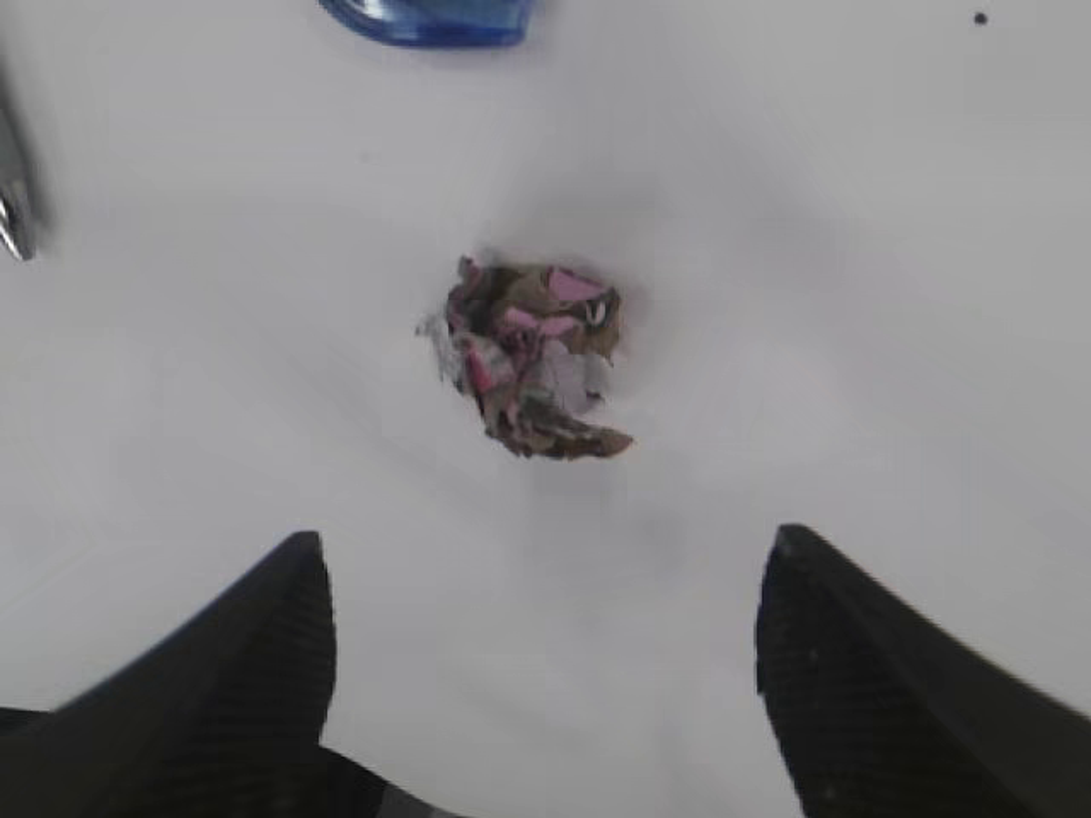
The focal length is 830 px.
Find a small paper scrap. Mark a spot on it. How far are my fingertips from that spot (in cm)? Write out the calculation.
Where the fingertips would meet: pixel (541, 551), depth ≈ 12.1 cm
Small paper scrap: pixel (517, 333), depth ≈ 16.2 cm
Ahead = object depth - fingertip depth = 16.2 - 12.1 = 4.1 cm
Right of the fingertips ≈ -0.5 cm
Down from the fingertips ≈ -3.4 cm
Total distance = √(ahead² + right² + down²) = √(4.1² + (-0.5)² + (-3.4)²) = 5.3 cm
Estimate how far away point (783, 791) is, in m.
0.224
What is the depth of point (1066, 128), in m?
0.161
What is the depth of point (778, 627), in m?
0.109
